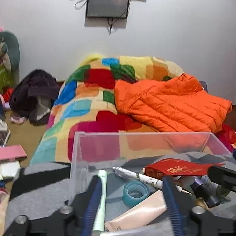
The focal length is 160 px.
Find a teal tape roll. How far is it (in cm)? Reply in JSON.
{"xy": [135, 192], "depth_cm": 22.7}
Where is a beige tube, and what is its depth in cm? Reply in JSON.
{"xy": [138, 215], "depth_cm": 18.6}
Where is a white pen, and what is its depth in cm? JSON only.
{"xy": [141, 178], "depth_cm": 23.8}
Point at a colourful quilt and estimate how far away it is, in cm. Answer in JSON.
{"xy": [91, 106], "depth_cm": 61.3}
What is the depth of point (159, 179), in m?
0.233
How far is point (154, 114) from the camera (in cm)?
56.0
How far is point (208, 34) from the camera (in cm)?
142.7
